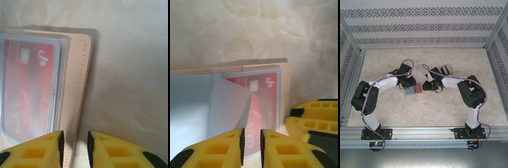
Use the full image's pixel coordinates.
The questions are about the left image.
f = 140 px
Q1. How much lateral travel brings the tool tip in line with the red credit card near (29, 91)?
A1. left: 3.7 cm

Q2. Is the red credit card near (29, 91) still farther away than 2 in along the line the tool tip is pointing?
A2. no

